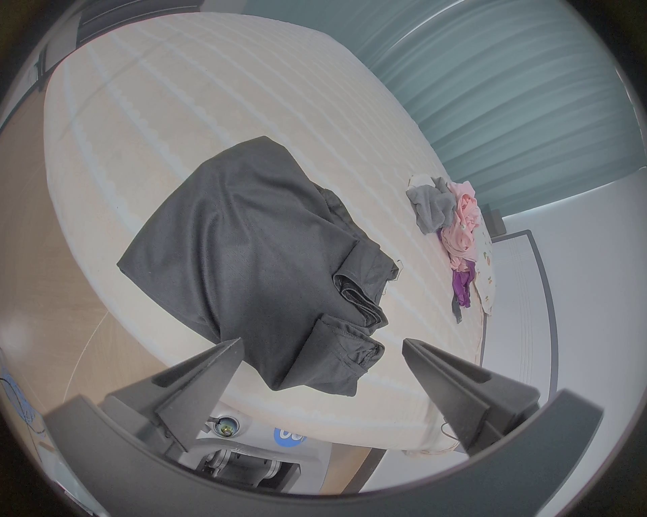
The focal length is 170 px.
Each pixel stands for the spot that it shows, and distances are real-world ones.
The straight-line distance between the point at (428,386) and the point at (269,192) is 20.9 centimeters.
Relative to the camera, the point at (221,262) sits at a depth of 14.5 centimeters.
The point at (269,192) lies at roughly 18.1 centimeters from the camera.
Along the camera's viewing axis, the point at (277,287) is 17.0 centimeters out.
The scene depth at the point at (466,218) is 42.3 centimeters.
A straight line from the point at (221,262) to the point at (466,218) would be 60.2 centimeters long.
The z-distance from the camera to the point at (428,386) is 6.3 centimeters.
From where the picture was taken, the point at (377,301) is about 26.4 centimeters away.
